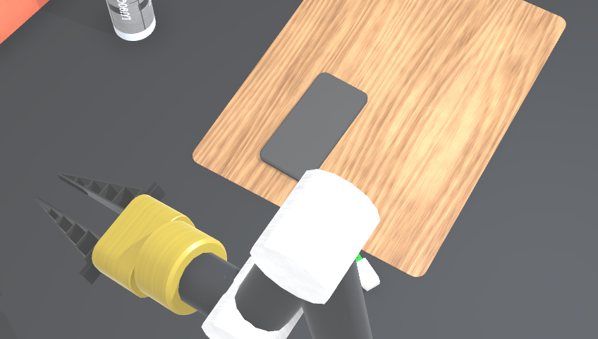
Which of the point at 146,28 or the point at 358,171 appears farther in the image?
the point at 146,28

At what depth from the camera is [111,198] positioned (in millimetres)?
982

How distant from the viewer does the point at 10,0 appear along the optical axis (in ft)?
4.083

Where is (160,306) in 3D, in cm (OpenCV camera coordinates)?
(-15.1, 14.9, 110.7)

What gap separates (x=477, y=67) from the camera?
1.249 m

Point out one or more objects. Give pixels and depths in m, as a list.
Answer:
- phone (314,126): 1.202 m

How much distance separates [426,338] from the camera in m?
1.086

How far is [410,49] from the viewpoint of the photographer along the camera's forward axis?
1.263m

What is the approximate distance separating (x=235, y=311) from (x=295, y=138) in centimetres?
41.1

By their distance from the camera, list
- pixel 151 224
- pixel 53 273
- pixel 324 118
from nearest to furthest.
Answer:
pixel 151 224
pixel 53 273
pixel 324 118

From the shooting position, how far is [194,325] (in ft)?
3.597

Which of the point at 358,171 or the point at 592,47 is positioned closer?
the point at 358,171

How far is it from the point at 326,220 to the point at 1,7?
0.709m

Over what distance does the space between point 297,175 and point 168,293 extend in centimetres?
34.1

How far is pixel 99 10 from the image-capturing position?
1.299m

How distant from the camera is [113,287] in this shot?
1.119 metres

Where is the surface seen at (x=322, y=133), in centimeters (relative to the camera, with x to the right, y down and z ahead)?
(2.8, -4.2, 119.7)

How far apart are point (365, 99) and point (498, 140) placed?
0.165m
